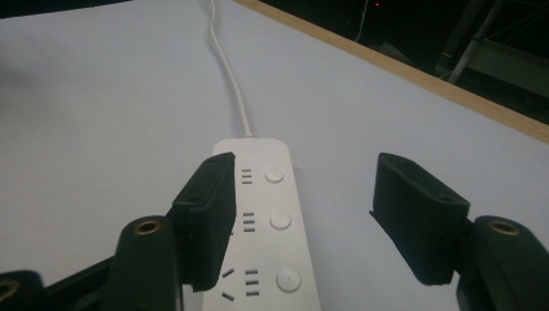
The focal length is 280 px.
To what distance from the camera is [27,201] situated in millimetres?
225

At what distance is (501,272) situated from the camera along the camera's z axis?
52mm

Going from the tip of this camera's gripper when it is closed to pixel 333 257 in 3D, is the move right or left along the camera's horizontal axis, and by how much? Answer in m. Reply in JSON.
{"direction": "right", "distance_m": 0.037}

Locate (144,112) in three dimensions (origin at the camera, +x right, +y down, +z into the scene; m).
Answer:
(-0.148, -0.049, 0.319)

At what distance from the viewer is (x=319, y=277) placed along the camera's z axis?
8.11 inches

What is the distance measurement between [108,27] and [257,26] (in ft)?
0.84

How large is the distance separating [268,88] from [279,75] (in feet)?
0.13

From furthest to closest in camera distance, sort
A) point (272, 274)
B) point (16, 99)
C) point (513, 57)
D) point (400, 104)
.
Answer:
1. point (513, 57)
2. point (400, 104)
3. point (16, 99)
4. point (272, 274)

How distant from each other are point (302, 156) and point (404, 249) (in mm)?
215

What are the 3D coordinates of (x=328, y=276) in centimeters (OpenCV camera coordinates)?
(4.0, 9.0, 20.7)

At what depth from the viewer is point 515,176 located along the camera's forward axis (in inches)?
12.16

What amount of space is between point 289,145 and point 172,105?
148mm

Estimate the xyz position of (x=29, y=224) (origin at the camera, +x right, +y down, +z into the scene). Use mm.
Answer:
(-185, 53, 211)

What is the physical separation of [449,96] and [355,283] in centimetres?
34.5

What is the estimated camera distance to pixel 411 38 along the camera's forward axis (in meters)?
1.76

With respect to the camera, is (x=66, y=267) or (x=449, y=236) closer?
(x=449, y=236)

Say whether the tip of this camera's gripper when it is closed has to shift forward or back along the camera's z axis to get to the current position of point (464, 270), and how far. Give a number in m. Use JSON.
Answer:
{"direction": "back", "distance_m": 0.045}

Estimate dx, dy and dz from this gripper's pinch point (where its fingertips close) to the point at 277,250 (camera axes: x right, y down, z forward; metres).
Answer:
(-0.006, 0.056, 0.072)

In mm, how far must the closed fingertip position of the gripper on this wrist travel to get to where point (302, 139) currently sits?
204

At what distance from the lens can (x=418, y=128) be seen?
351 mm

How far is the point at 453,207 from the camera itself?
0.07 meters

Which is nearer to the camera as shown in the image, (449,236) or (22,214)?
(449,236)

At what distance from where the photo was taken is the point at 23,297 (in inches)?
1.97

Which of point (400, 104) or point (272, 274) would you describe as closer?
point (272, 274)

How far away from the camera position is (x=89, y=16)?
1.610ft

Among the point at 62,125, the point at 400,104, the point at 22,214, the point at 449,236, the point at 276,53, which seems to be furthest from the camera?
the point at 276,53

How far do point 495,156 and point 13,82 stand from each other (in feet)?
1.90
